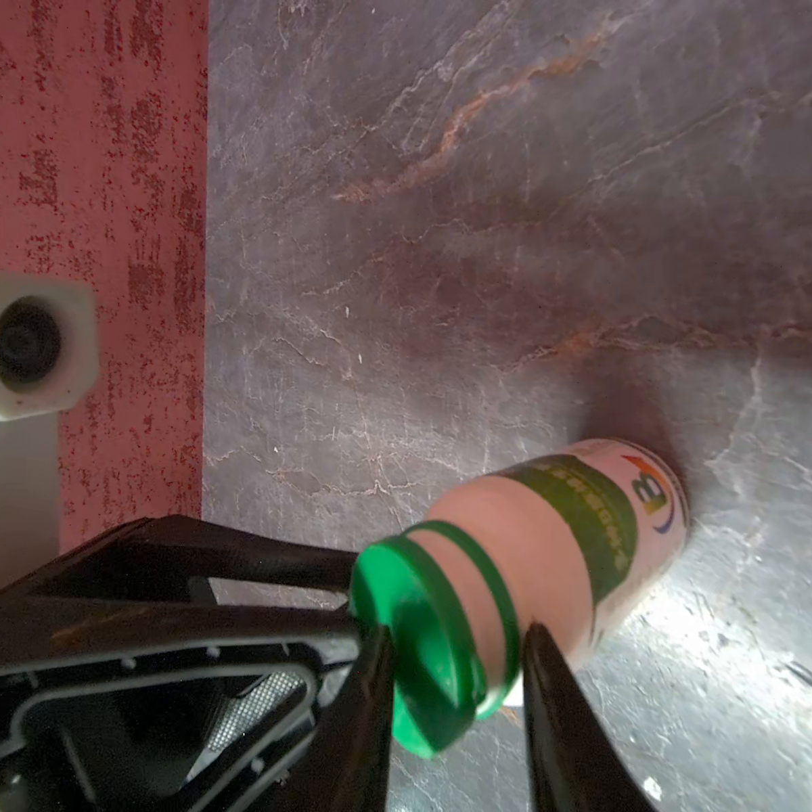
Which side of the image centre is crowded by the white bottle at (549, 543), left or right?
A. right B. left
A. right
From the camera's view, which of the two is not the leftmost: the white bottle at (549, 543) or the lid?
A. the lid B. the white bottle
B. the white bottle
